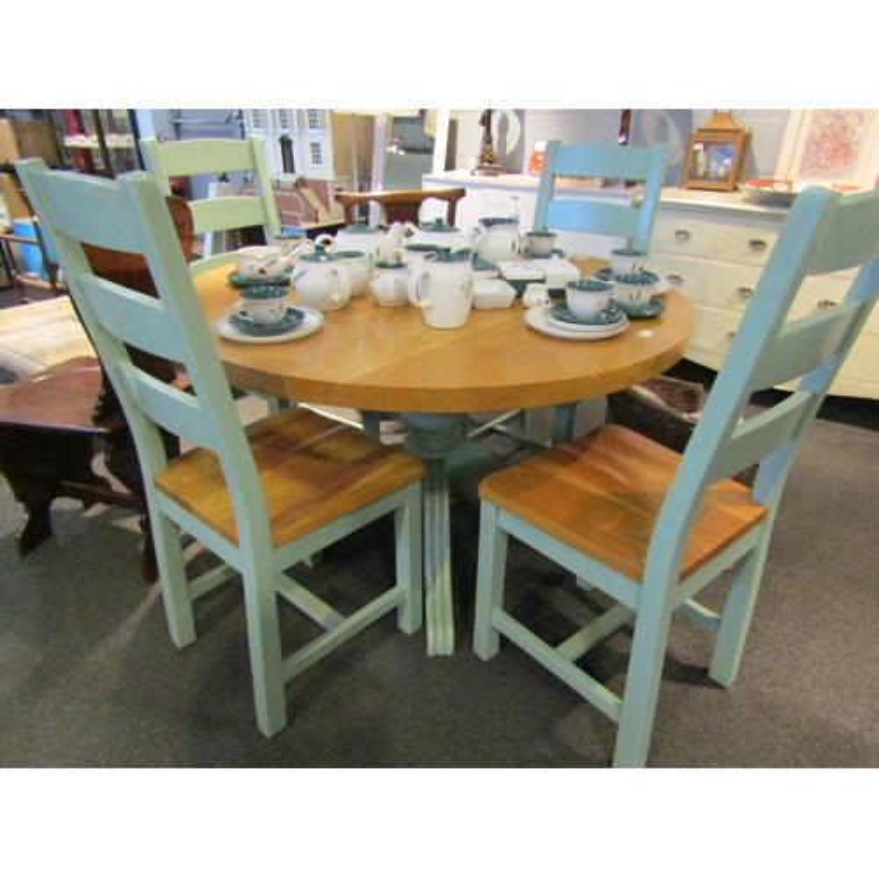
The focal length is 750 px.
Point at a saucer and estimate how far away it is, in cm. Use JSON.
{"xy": [275, 338], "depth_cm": 139.2}
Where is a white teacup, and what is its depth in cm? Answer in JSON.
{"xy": [262, 305], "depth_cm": 141.0}
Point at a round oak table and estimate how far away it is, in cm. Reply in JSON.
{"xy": [442, 384], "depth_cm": 125.0}
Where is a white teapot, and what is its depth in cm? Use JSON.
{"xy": [366, 239], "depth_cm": 176.8}
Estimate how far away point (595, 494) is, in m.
1.472
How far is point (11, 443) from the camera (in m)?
1.949
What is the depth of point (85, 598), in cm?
191.2
